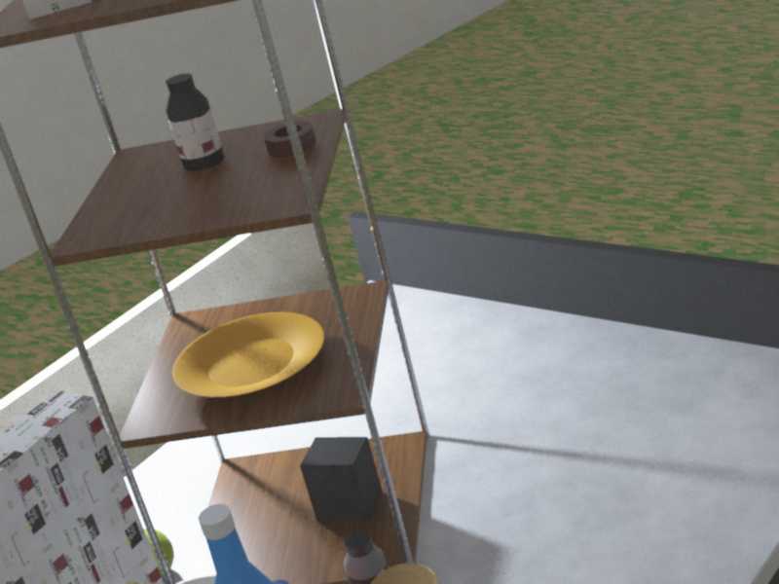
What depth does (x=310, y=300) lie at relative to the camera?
1.67 metres

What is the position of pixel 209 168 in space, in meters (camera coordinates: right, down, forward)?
(-0.200, -0.137, 1.491)

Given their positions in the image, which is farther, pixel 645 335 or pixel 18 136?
pixel 18 136

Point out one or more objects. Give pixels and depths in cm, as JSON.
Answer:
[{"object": "box", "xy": [342, 479], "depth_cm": 160.9}, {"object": "bottle", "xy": [362, 559], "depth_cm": 146.6}]

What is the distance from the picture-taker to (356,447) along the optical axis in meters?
1.62

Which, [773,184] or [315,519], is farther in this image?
[773,184]

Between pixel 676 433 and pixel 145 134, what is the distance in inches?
142.76

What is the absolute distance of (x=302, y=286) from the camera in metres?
2.24

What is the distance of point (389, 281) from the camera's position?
1.67 m

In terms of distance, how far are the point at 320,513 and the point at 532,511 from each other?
10.20 inches

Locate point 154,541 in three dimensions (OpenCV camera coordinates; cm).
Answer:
(-26.9, 28.6, 153.4)

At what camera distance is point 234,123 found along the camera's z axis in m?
5.25

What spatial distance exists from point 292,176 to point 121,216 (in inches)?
7.38

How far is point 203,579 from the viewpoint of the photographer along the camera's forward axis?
154.5cm

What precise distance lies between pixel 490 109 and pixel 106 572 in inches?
146.80

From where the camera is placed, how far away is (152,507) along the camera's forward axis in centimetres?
178.1

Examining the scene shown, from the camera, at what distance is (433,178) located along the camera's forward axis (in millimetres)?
4562

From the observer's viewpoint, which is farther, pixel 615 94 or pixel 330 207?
pixel 615 94
